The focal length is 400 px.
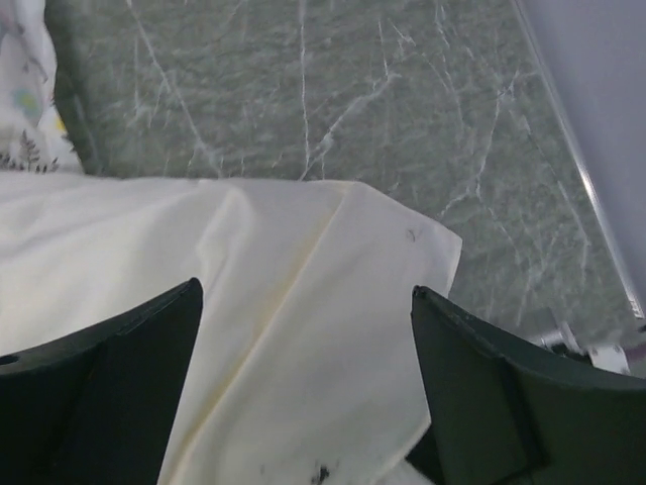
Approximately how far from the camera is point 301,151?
48.5 cm

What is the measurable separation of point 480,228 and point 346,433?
357mm

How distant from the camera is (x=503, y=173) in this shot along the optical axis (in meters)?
0.551

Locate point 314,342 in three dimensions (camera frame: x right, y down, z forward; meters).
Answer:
(-0.005, 0.067, 0.275)

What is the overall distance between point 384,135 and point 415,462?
0.376 m

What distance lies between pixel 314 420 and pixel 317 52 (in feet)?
1.482

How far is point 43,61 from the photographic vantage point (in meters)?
0.385

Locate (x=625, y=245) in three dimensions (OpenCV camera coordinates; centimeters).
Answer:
(46.6, 0.0, 59.9)

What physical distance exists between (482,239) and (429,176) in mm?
110

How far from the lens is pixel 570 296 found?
538 millimetres

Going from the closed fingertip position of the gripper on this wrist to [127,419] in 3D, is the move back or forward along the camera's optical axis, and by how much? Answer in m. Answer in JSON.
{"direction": "back", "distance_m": 0.055}

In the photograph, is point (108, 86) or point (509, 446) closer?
point (509, 446)

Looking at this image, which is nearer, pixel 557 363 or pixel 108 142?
pixel 557 363

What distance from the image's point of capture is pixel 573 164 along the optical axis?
0.586 m

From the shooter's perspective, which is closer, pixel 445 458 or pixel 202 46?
pixel 445 458

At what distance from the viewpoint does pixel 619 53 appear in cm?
55.6

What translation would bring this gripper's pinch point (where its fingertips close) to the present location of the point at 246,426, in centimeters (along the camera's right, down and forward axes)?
(-4.0, 9.4, 9.3)

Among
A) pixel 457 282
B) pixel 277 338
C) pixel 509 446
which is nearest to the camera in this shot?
pixel 509 446

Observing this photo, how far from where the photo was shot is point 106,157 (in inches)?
16.93

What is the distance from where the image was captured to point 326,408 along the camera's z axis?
26.3cm

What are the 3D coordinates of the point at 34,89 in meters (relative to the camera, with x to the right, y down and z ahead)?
(-0.268, -0.145, 0.364)

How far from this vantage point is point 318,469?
0.254m

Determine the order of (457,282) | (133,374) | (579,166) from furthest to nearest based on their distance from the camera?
(579,166)
(457,282)
(133,374)

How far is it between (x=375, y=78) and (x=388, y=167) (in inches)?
5.01

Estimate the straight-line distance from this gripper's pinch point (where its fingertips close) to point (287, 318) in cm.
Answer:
12.7

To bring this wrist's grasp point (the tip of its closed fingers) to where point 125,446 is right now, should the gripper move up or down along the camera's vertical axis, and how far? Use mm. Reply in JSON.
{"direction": "down", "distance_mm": 30}

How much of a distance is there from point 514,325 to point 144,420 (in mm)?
505
